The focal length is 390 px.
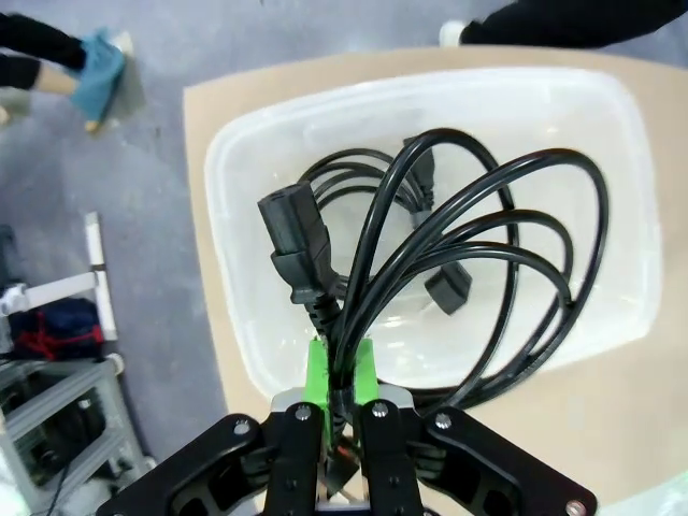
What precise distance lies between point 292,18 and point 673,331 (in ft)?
4.541

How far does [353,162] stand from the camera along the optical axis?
1.061 feet

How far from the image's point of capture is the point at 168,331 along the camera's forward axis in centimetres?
134.5

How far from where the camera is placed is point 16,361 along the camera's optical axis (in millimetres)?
1261

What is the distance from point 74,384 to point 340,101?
4.384ft

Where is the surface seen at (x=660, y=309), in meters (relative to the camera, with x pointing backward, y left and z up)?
(-0.349, -0.379, -0.051)

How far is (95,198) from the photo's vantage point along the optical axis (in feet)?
4.286

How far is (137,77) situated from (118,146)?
280mm

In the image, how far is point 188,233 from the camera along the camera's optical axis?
4.248 ft

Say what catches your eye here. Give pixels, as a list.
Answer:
- black connector (291,231)

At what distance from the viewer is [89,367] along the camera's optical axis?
1.209m

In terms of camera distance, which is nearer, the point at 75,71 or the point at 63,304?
the point at 75,71

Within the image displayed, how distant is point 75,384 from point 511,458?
1.422 m

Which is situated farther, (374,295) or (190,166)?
(190,166)

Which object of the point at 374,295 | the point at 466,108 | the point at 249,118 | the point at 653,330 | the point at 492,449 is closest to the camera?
the point at 492,449

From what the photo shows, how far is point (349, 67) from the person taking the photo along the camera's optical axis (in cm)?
34.5

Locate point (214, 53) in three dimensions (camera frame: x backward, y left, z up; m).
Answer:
(-1.209, 0.458, 0.767)

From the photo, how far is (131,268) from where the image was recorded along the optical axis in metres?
1.326
